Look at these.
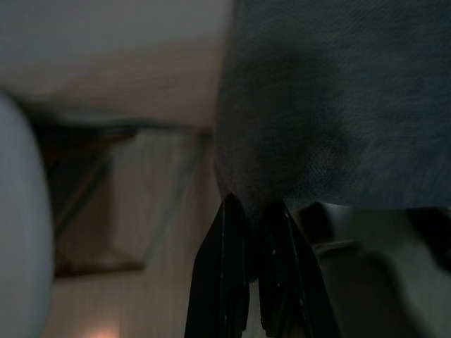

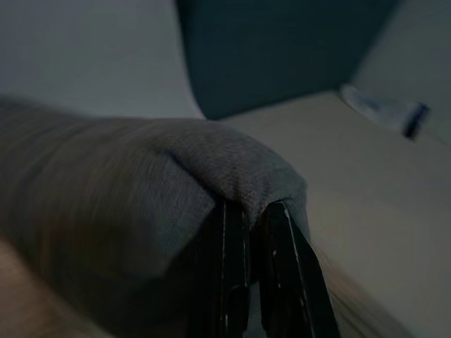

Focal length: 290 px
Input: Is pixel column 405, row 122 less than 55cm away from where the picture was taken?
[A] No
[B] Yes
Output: A
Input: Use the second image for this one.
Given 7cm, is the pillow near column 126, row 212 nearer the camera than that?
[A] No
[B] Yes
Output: A
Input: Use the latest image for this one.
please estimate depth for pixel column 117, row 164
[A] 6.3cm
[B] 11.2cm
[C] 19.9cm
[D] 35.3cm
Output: B
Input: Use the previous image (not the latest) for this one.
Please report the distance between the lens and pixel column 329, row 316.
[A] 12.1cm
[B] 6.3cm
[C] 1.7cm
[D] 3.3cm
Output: B
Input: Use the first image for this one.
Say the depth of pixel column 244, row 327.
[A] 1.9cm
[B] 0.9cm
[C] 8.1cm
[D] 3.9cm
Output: C
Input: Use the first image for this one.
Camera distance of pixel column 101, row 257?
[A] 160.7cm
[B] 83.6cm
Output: B
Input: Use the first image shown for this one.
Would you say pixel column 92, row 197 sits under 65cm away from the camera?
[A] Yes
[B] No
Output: B
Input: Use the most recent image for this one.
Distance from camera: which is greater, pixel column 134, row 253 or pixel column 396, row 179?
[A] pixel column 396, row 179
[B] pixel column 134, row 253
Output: A
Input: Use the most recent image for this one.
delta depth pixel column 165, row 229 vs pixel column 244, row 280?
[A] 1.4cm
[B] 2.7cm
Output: B
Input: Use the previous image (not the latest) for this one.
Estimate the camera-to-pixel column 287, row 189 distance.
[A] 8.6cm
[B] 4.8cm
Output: A
